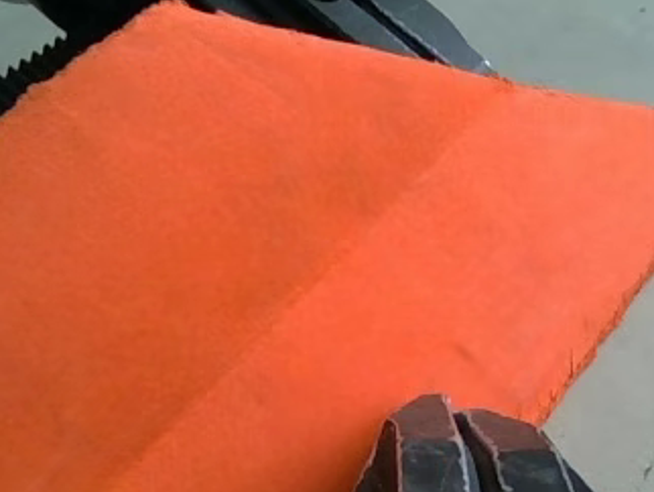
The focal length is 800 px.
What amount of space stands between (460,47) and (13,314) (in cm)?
8.3

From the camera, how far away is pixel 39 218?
0.121 meters

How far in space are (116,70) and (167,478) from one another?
0.221ft

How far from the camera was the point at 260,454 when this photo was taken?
0.103m

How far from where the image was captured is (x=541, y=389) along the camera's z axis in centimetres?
10.4

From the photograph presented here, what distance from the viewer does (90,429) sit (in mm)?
107

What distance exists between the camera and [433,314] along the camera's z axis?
11.5 cm

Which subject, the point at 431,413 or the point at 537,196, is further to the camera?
the point at 537,196

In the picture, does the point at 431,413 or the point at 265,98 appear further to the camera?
the point at 265,98

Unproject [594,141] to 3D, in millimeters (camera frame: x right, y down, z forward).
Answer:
(43, -17, 126)

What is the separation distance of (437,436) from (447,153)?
0.061m

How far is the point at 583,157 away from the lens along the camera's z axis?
125 mm

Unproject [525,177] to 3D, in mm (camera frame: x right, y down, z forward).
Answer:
(31, -11, 125)

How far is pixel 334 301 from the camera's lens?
12.7 cm

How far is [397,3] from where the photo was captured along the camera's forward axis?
0.468 feet

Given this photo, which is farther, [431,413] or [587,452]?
[587,452]

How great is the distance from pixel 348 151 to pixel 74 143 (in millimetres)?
42

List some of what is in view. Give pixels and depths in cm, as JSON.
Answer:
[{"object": "creased sheet", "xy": [220, 295], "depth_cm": 12.6}]
